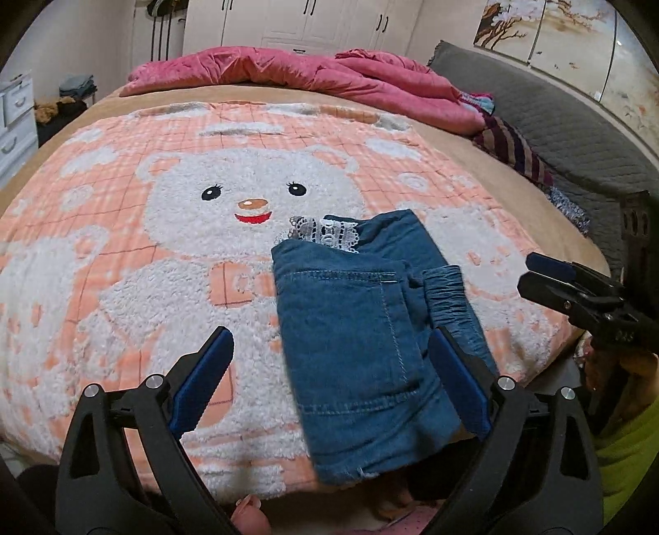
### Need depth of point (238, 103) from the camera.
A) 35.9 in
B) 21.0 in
B

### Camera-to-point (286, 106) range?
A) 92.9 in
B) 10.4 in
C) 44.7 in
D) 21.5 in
D

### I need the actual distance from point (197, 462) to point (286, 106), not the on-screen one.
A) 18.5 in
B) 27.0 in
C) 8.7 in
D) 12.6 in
B

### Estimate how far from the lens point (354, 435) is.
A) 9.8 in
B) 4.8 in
B

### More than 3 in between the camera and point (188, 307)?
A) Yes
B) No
A

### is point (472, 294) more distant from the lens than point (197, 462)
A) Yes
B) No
A

